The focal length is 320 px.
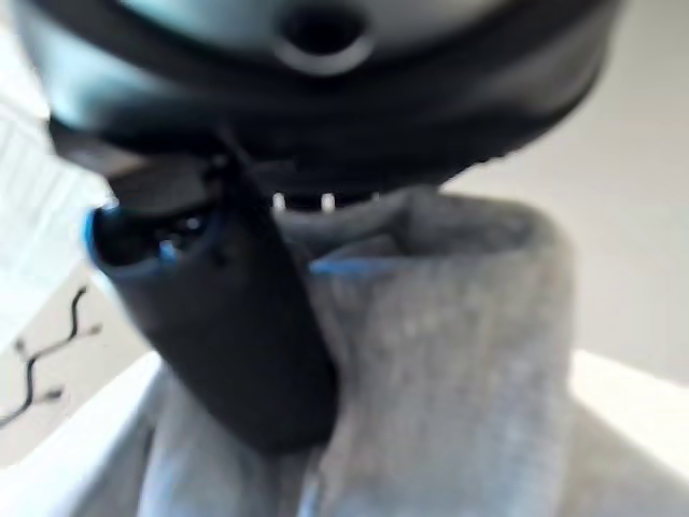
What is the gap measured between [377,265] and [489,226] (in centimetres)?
2.6

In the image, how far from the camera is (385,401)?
0.231 feet

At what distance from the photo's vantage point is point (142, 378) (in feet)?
0.267

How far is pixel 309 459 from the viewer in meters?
0.076

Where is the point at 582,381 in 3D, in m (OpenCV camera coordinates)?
(0.057, 0.027, 0.078)

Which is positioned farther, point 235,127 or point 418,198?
point 418,198

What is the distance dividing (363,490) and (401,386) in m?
0.023

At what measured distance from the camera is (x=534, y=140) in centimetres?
6.4

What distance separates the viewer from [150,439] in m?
0.074

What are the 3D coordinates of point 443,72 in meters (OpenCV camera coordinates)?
(0.015, -0.030, 0.049)

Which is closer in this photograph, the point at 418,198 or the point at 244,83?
the point at 244,83

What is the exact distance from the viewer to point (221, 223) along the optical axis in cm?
5.7

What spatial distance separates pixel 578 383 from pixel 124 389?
0.361 ft

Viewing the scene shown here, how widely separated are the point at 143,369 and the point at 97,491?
0.028 m

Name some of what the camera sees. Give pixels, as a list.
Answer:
- cloth [453,333]

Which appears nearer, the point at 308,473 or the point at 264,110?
the point at 264,110

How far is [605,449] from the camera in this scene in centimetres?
6.0

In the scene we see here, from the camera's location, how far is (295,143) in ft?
0.192
